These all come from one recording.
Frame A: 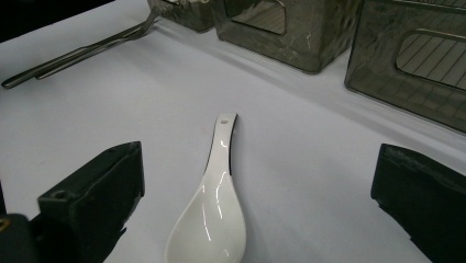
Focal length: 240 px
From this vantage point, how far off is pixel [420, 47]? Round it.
9in.
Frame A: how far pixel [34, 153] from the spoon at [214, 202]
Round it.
7in.
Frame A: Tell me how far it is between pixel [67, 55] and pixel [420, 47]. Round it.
17in.
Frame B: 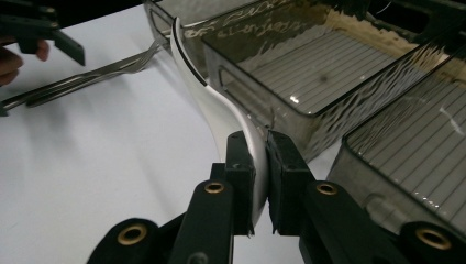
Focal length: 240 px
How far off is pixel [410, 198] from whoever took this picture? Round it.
5in.
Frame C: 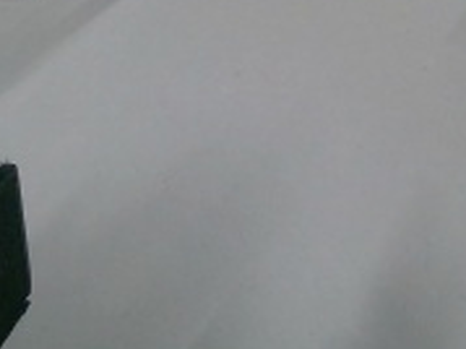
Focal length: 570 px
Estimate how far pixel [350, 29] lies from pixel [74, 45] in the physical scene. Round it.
4in.
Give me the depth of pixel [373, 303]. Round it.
6in.
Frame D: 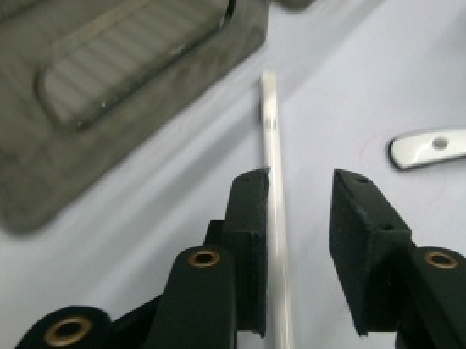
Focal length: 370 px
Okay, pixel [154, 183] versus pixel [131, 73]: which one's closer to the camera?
Pixel [131, 73].
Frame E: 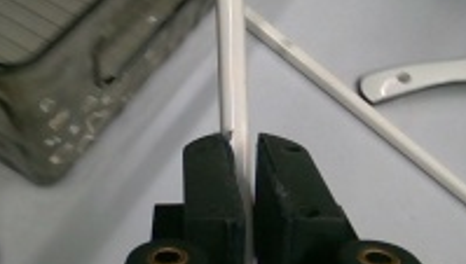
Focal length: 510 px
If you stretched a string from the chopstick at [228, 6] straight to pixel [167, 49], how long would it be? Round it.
4in.
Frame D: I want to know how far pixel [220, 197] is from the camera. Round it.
6in.
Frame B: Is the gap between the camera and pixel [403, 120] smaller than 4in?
No.
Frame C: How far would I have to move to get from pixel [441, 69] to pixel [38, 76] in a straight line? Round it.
6in.
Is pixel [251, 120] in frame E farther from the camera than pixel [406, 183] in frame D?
Yes.
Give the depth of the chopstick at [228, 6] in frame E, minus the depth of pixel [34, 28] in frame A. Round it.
-14in.
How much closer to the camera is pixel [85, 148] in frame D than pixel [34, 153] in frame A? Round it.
3in.
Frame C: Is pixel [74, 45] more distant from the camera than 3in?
Yes.
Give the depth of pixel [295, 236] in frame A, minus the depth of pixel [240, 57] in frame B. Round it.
-7in.
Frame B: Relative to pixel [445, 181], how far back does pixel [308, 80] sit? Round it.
4in.
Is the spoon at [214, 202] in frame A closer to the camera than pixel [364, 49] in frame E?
Yes.
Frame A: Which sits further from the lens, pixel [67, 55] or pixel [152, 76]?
Pixel [67, 55].
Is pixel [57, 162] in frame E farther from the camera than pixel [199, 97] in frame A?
No.
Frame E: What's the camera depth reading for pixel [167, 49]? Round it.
9in.
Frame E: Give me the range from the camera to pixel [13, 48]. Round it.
9in.
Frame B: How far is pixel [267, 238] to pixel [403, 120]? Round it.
8in.
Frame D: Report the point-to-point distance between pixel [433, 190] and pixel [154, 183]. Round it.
5in.
